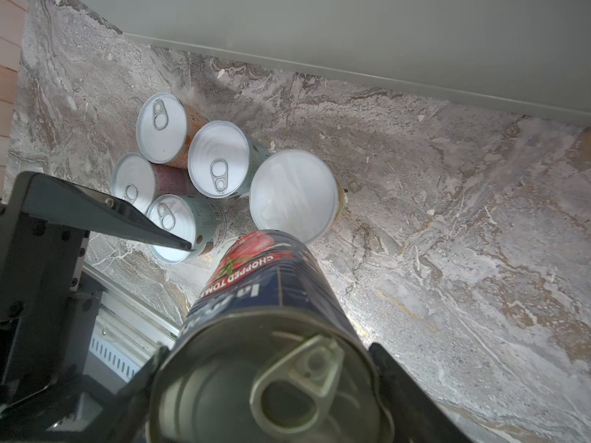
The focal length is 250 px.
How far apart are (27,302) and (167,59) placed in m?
0.338

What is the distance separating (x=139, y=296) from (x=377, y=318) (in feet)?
1.117

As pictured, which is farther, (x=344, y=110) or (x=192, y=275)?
(x=192, y=275)

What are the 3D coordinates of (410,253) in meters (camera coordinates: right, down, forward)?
(0.112, 0.030, 0.265)

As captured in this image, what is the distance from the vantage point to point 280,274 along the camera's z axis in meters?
0.095

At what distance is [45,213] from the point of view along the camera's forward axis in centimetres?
10.9

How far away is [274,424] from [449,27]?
0.215 m

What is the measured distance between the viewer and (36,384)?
13.1cm

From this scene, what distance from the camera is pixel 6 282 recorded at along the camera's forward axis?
10.5 centimetres

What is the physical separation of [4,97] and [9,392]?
2.244 feet

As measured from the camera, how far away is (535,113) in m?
0.231

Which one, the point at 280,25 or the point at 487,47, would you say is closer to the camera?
the point at 487,47

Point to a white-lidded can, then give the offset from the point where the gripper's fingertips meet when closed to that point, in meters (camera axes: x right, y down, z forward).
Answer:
[292,194], offset (0.009, -0.070, 0.109)

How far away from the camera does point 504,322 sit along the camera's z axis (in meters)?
0.249

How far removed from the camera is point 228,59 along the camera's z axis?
30.6cm

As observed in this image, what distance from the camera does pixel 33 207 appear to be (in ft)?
0.350

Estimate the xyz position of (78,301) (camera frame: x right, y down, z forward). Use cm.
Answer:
(-14.4, 4.9, 14.7)

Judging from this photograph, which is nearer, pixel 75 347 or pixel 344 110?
pixel 75 347
